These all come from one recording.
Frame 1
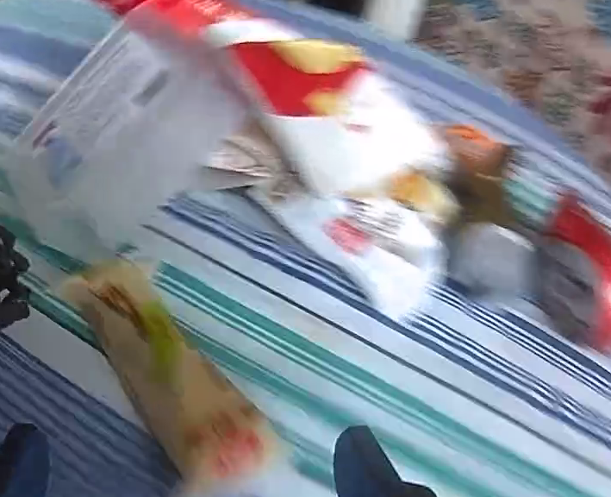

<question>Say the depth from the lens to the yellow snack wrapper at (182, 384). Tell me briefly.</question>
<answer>Looks like 141 mm.</answer>
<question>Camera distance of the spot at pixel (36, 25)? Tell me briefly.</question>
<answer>Around 334 mm.</answer>
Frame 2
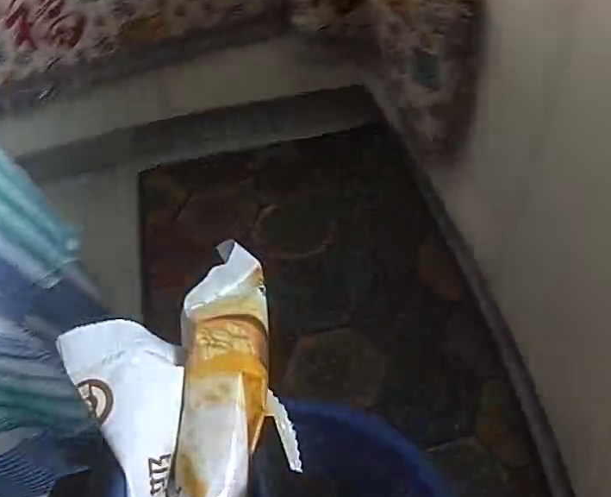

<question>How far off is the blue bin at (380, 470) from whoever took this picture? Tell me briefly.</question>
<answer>The camera is 394 mm from the blue bin at (380, 470).</answer>
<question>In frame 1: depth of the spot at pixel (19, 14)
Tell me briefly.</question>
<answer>I'd say 345 mm.</answer>
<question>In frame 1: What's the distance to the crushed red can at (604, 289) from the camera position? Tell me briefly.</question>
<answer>The crushed red can at (604, 289) sits about 205 mm away.</answer>
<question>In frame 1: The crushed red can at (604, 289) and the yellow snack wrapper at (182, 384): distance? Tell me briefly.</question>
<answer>Looks like 179 mm.</answer>
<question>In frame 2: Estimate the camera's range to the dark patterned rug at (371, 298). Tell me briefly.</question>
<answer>Around 760 mm.</answer>
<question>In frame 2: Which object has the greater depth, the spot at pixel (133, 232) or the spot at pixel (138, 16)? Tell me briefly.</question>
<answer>The farther one is the spot at pixel (133, 232).</answer>
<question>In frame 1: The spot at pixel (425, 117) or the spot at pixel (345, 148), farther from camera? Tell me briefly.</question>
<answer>The spot at pixel (425, 117) is deeper.</answer>
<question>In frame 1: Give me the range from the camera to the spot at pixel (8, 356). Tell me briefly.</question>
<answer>Somewhere near 155 mm.</answer>
